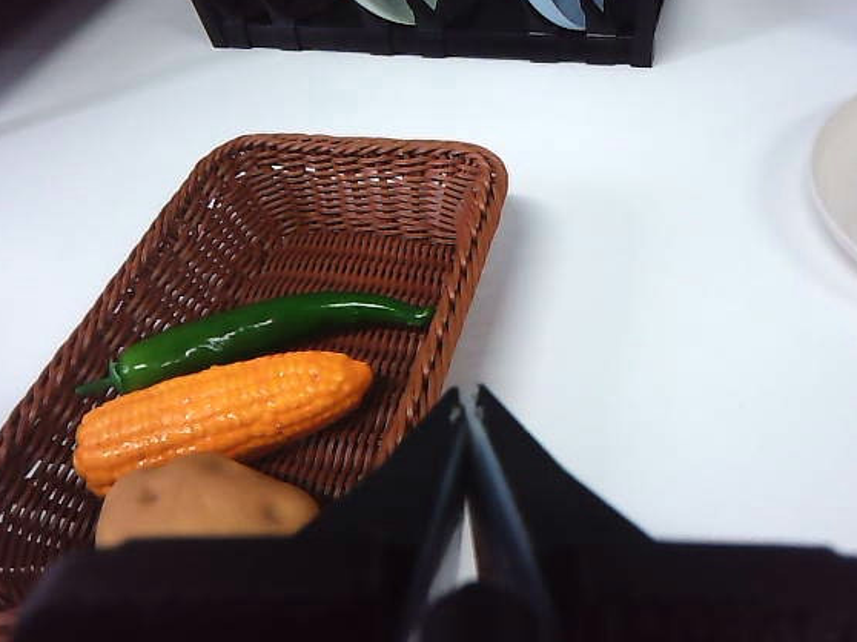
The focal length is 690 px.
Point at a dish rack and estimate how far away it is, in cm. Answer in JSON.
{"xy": [487, 39], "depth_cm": 57.5}
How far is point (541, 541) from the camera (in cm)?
7.7
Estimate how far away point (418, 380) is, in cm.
30.0
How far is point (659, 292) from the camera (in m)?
0.40
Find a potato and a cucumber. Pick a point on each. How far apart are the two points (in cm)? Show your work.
Potato: pixel (203, 501), depth ≈ 26.9 cm
Cucumber: pixel (258, 334), depth ≈ 36.4 cm
Gap across the image ≈ 5.7 cm
Depth gap = 36.4 − 26.9 = 9.5 cm
Distance = √(gap across the image² + depth gap²) = √(5.7² + 9.5²) = 11.1 cm
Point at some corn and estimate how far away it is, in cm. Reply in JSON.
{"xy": [218, 412], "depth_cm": 31.4}
